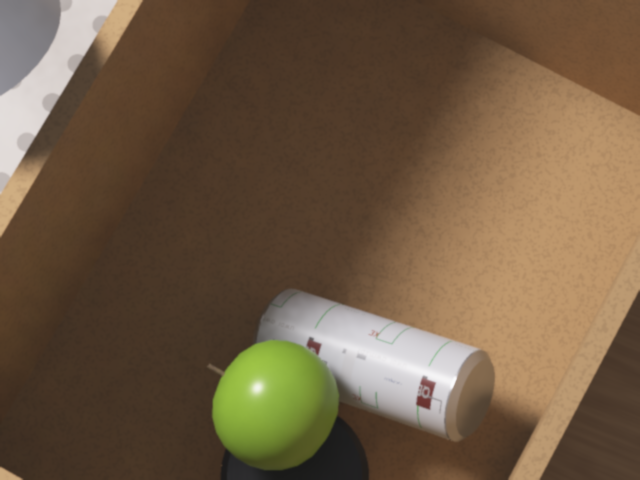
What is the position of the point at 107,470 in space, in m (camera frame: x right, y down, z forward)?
(-0.125, 0.135, 1.212)

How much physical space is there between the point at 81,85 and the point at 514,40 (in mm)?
320

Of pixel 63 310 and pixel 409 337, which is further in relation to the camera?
pixel 63 310

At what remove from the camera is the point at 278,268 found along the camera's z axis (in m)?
1.239

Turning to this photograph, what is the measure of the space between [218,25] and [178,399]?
0.734ft

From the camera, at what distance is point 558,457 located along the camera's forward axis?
1.214 meters

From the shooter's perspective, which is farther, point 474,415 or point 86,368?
point 86,368

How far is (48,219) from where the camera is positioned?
3.578ft

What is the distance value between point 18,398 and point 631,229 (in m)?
0.379

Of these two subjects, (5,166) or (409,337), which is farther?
(5,166)

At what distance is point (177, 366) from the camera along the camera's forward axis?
1226 millimetres

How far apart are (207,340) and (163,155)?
0.387 ft

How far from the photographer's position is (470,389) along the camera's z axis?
1134mm

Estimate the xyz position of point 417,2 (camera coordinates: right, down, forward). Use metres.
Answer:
(0.060, -0.147, 1.277)

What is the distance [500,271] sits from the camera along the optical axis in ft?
4.056

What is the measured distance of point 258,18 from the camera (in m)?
1.276

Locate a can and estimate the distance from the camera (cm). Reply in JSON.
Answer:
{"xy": [387, 363], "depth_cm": 114.2}

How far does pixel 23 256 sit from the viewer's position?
1081 mm
